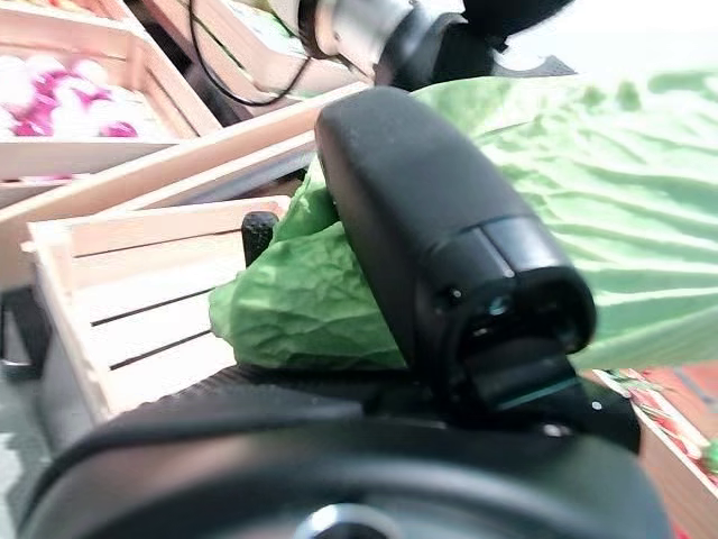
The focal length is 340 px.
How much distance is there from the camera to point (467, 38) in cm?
19.2

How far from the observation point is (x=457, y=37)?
193 millimetres

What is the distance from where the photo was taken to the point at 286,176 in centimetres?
66.3

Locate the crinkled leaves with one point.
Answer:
[627, 213]

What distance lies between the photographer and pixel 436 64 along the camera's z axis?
0.646 ft

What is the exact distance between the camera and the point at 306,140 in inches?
26.02

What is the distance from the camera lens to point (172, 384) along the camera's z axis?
47.0 centimetres

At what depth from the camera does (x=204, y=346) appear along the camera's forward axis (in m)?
0.527

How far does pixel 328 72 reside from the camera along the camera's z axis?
2.285 feet
